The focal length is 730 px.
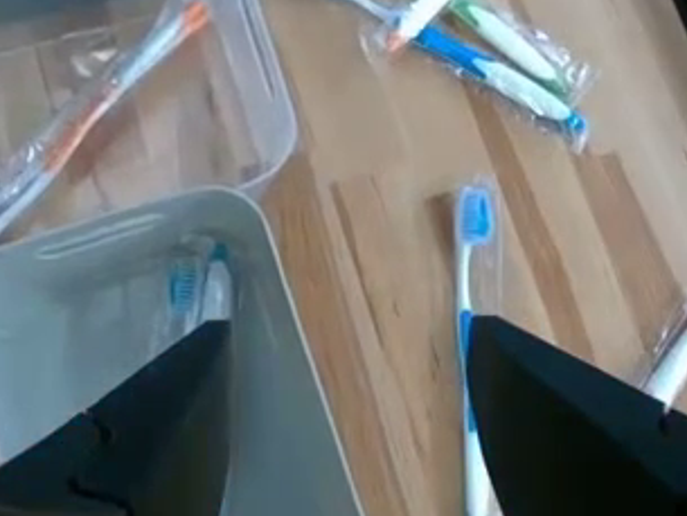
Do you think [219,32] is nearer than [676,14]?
Yes

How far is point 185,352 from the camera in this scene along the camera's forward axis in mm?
89

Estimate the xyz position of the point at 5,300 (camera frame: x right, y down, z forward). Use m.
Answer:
(-0.157, 0.020, 0.329)

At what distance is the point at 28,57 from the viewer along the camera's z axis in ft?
1.245

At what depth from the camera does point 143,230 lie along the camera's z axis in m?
0.326

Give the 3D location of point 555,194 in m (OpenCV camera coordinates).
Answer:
(0.115, -0.035, 0.406)

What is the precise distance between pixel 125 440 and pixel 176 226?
277 mm

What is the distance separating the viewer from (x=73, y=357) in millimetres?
358

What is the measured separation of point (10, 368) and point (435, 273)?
22.1 centimetres

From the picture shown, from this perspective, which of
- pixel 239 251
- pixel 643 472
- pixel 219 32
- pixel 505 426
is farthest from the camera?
pixel 219 32

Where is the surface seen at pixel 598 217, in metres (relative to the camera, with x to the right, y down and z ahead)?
(0.138, -0.023, 0.407)

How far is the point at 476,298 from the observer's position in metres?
0.391

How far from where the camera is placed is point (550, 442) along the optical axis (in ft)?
0.267

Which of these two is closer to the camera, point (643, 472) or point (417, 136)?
point (643, 472)

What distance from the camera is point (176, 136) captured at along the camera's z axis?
385 millimetres

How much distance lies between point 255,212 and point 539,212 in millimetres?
174

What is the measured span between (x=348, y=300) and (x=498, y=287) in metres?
0.081

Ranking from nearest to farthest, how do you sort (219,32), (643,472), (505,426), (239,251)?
1. (643,472)
2. (505,426)
3. (239,251)
4. (219,32)

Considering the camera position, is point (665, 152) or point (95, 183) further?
point (665, 152)

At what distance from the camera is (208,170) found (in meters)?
0.384

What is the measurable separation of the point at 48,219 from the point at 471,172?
22.8cm

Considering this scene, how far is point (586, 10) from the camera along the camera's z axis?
1.400ft

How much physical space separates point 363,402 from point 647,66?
252 millimetres
